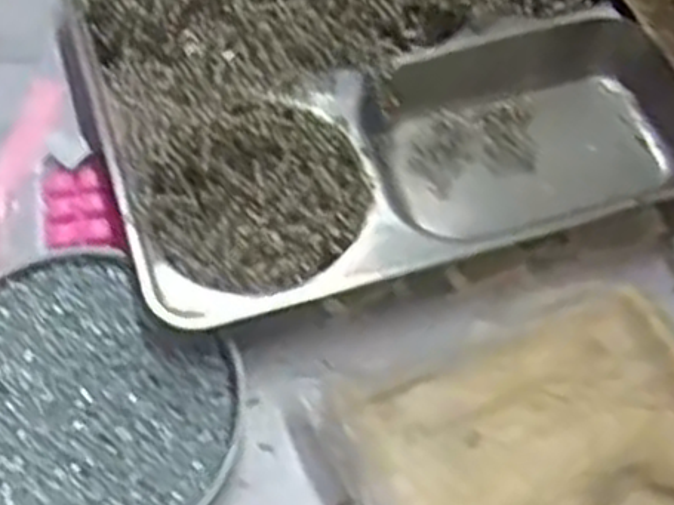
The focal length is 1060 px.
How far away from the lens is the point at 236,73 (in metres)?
0.469

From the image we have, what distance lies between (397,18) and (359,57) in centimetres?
2.9

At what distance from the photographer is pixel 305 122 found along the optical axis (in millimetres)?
476

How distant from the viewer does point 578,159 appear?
526 mm

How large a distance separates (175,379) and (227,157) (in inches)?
3.90

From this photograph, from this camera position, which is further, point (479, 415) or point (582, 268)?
point (582, 268)

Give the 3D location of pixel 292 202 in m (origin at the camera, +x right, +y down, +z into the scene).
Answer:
(-0.020, -0.022, 0.462)

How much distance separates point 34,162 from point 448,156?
0.652 feet

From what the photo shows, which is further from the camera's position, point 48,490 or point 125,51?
point 125,51

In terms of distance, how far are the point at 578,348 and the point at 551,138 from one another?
121 mm

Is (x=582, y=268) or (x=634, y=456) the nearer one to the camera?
(x=634, y=456)

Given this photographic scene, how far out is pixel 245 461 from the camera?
45.0 cm

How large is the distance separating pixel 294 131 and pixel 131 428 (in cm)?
14.9

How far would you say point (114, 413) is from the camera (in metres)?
0.448

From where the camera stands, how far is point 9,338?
0.453m

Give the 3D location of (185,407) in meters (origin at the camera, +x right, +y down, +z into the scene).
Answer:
(-0.065, 0.067, 0.449)

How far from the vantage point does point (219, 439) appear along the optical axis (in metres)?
0.445

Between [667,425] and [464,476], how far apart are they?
3.44 inches

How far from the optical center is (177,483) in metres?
0.436

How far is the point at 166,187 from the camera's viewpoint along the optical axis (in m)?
0.459

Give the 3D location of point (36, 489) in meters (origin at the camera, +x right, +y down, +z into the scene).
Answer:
(-0.123, 0.097, 0.428)
